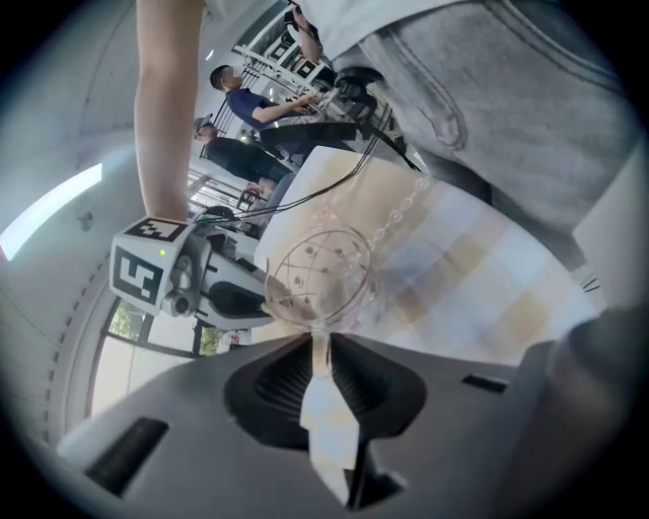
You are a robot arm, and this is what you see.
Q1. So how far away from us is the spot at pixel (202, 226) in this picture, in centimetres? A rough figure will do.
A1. It's 15 cm away.

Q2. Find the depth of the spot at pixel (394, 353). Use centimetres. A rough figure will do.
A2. Around 7 cm.

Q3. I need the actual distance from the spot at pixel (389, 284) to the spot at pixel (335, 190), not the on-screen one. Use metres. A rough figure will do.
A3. The distance is about 0.24 m.

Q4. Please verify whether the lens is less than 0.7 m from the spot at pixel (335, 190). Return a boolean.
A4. true

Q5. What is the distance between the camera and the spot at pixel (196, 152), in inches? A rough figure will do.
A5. Approximately 130 in.

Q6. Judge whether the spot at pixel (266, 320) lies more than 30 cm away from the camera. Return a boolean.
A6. false

